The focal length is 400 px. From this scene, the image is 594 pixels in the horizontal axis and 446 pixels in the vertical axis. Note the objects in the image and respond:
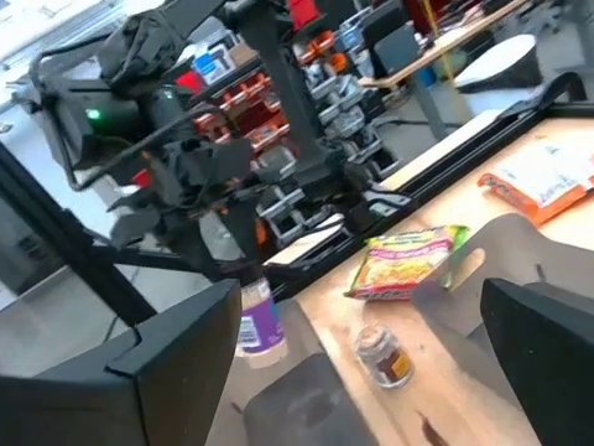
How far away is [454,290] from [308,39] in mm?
2048

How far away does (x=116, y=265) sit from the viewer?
1.918 feet

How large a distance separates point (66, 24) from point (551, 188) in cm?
475.3

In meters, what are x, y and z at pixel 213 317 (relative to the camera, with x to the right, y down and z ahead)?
(-0.018, 0.020, 0.087)

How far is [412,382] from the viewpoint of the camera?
378mm

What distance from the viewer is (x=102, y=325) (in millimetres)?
3772

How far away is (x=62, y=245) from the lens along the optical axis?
54.1 cm

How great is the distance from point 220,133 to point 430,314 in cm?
201.5

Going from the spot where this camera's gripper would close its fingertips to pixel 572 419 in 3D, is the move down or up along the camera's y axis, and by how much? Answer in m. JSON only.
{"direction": "down", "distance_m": 0.017}

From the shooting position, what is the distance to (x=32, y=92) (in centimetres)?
36.0

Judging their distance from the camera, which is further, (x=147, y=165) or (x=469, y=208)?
(x=469, y=208)

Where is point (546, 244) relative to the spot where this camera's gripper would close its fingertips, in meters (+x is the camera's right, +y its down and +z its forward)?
(0.212, 0.001, 0.244)

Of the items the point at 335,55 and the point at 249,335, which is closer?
the point at 249,335

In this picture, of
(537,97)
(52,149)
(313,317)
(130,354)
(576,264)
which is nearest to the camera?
(130,354)

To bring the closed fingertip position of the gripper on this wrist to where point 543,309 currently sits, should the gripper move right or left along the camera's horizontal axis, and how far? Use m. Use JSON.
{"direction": "right", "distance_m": 0.035}

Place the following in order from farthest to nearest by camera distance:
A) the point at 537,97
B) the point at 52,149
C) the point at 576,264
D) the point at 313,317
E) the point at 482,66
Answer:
the point at 482,66
the point at 537,97
the point at 313,317
the point at 52,149
the point at 576,264

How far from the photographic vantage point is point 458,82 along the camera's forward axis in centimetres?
205.9

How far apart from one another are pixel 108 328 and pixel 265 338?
12.073ft

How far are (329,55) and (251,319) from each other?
2.037 m

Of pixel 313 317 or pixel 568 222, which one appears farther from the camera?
pixel 313 317

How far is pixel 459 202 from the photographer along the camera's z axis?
23.43 inches

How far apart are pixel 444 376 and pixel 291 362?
0.635 feet

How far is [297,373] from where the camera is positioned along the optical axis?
48.0cm

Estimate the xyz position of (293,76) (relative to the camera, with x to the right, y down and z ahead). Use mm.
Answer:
(-4, -215, 588)

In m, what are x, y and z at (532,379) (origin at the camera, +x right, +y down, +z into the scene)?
(0.050, 0.033, 0.081)

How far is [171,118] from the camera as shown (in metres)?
0.403

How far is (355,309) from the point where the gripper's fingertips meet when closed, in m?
0.430
